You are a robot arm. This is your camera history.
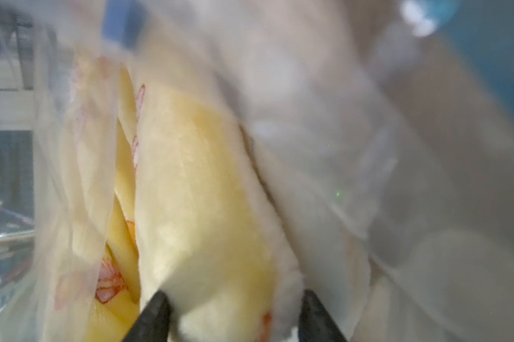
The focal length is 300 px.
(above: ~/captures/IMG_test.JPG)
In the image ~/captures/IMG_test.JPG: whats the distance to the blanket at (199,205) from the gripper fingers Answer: 3.4 cm
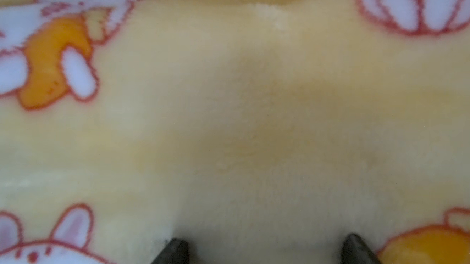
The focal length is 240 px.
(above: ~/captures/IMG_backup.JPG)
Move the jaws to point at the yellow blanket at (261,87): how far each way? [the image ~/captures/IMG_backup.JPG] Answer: left by 0.3 cm, then up by 5.4 cm
